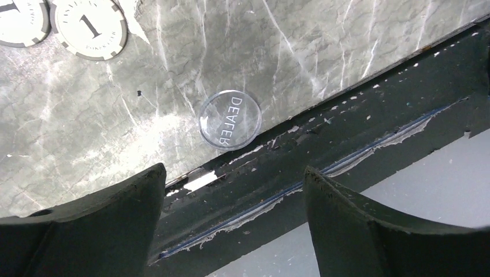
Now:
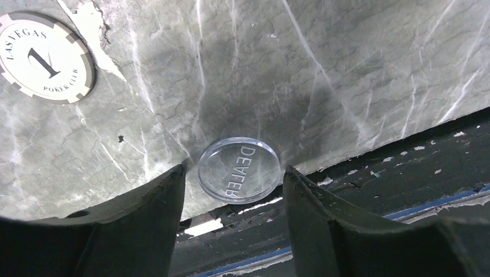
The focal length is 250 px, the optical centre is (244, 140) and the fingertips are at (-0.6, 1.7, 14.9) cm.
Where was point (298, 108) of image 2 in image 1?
[270, 66]
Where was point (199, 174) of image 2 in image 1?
[199, 124]
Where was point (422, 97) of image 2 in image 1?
[349, 58]
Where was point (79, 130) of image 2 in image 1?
[106, 86]
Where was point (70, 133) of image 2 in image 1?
[97, 89]
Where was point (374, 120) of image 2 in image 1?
[321, 75]
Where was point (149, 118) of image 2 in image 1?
[164, 74]
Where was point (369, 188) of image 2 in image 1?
[325, 134]
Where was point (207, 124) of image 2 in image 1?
[207, 80]
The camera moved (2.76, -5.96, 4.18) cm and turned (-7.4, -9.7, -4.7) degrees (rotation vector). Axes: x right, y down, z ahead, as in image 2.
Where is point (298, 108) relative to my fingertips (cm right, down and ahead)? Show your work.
In image 1: (270, 66)
Lens distortion: small
Without the rotation = (270, 66) rotated by (7.4, 9.7, 4.7) degrees = (324, 30)
Parallax in y = 30 - 108 = -78 px
Pixels from centre = 30 - 140 = -110 px
Depth = (focal length * move down - pixels from centre * move ahead) / parallax = (250 * (-5.96) - (-110) * 4.18) / (-78) = (-1490 - (-459.8)) / (-78) = -1030.2 / (-78) = 13.2 cm
Right of the camera = (x - centre x) * depth / focal length = (298 - 244) * 13.2 / 250 = 2.9 cm
Down from the camera = (y - centre y) * depth / focal length = (108 - 140) * 13.2 / 250 = -1.7 cm
Offset = (right, down, depth) - fingertips = (2.9, -1.7, 13.2) - (-0.6, 1.7, 14.9) = (3.5, -3.4, -1.7) cm
Between the fingers? no
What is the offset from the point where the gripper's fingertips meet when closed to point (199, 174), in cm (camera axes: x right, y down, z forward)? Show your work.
In image 1: (199, 124)
Lens distortion: small
Without the rotation = (199, 124) rotated by (7.4, 9.7, 4.7) degrees = (244, 90)
Parallax in y = 90 - 174 = -84 px
Pixels from centre = 90 - 140 = -50 px
Depth = (focal length * move down - pixels from centre * move ahead) / parallax = (250 * (-5.96) - (-50) * 4.18) / (-84) = (-1490 - (-209)) / (-84) = -1281 / (-84) = 15.2 cm
Right of the camera = (x - centre x) * depth / focal length = (199 - 244) * 15.2 / 250 = -2.7 cm
Down from the camera = (y - centre y) * depth / focal length = (174 - 140) * 15.2 / 250 = 2.1 cm
Offset = (right, down, depth) - fingertips = (-2.7, 2.1, 15.2) - (-0.6, 1.7, 14.9) = (-2.1, 0.4, 0.3) cm
Between the fingers? maybe
